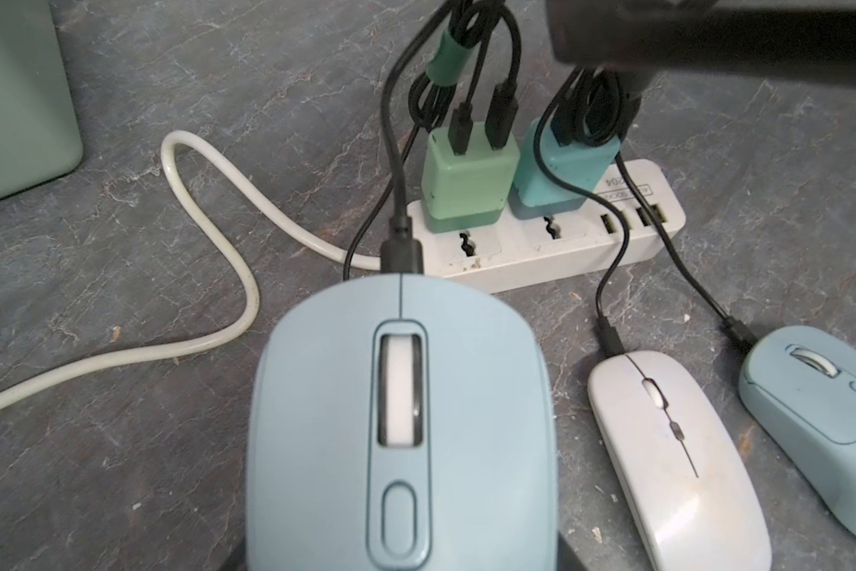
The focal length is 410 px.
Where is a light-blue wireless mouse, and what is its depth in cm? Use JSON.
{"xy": [402, 474], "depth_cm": 6.8}
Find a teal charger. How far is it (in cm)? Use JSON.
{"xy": [562, 165], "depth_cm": 19.7}
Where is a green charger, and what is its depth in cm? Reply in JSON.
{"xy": [469, 181], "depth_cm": 19.2}
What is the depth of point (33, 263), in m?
0.24
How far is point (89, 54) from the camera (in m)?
0.31
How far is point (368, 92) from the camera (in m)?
0.30
